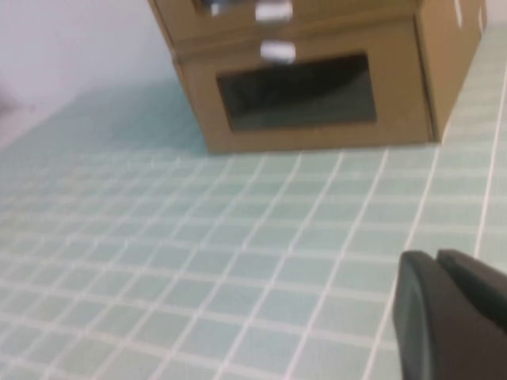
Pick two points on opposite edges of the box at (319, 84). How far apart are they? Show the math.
Actual span: about 33.9 cm
Endpoints: (190, 101), (468, 66)
Span in pixels = sqrt((468 - 190)^2 + (101 - 66)^2) = 280 px
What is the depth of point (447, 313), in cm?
7.0
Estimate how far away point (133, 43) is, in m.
1.023
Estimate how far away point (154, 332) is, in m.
0.385
